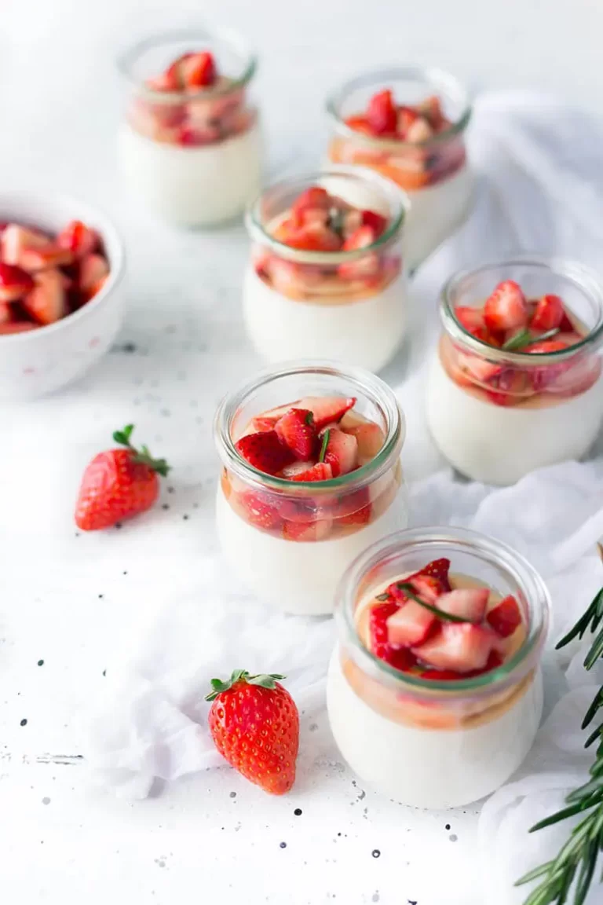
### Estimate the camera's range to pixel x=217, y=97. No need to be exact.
32 in.

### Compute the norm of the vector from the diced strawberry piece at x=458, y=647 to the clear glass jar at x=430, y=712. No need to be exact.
1 in.

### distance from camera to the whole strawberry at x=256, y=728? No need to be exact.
23 in.

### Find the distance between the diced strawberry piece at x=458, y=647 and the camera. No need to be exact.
22 in.

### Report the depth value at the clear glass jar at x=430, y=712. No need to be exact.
22 in.

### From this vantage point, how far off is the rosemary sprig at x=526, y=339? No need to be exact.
26 in.

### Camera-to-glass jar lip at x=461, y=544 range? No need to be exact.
24 in.

